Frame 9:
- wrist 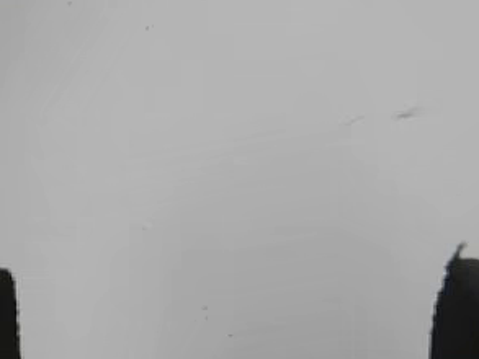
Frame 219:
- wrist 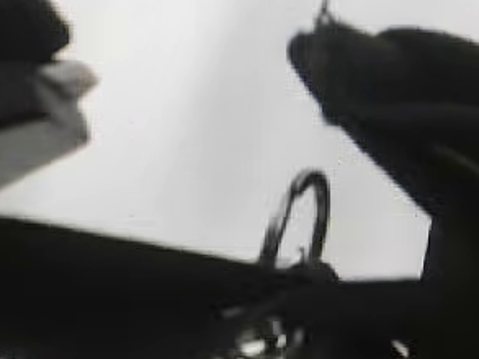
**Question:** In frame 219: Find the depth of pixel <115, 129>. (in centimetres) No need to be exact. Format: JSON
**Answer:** {"estimate_cm": 35}

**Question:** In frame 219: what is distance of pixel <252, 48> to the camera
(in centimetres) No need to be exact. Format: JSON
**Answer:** {"estimate_cm": 32}

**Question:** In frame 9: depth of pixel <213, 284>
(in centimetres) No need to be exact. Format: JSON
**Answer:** {"estimate_cm": 35}

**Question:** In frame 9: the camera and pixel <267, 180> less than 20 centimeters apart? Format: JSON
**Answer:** {"estimate": false}

